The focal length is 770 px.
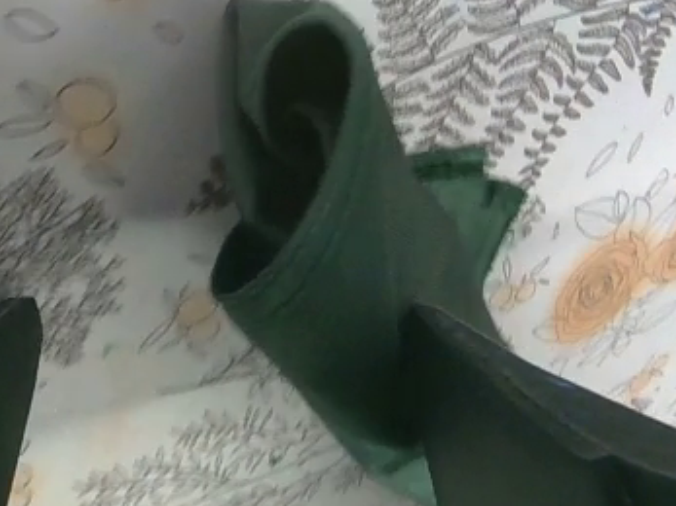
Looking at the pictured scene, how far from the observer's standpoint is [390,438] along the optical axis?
0.17m

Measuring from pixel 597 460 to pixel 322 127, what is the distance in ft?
0.26

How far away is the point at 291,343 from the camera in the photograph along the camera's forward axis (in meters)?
0.14

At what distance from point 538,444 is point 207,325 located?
105 mm

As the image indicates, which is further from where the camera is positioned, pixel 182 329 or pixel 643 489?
pixel 182 329

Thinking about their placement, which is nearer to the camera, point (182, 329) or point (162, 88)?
point (162, 88)

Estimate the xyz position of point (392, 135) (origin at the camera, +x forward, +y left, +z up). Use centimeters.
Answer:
(13.9, -0.9, 2.1)

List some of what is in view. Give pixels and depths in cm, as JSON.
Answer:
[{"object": "napkin", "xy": [338, 261], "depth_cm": 13.1}]

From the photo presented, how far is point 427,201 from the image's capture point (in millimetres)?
166

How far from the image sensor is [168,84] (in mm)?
143

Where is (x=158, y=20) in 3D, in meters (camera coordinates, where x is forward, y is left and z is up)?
(0.136, 0.033, 0.043)

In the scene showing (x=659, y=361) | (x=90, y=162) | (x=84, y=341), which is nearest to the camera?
(x=90, y=162)

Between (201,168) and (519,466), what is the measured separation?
89 millimetres

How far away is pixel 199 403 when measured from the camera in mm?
196

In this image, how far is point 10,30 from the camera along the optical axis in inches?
4.79

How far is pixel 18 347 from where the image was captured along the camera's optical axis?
0.433ft

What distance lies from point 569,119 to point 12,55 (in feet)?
0.49

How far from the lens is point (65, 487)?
185 millimetres
